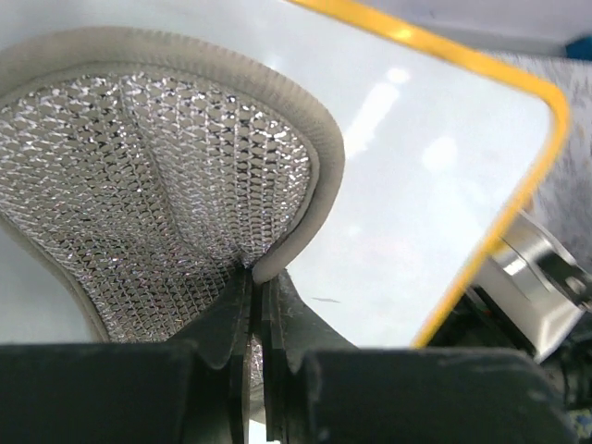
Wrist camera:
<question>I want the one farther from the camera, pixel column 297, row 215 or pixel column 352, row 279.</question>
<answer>pixel column 352, row 279</answer>
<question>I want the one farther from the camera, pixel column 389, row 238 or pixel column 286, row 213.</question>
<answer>pixel column 389, row 238</answer>
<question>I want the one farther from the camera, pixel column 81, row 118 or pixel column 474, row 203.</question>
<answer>pixel column 474, row 203</answer>
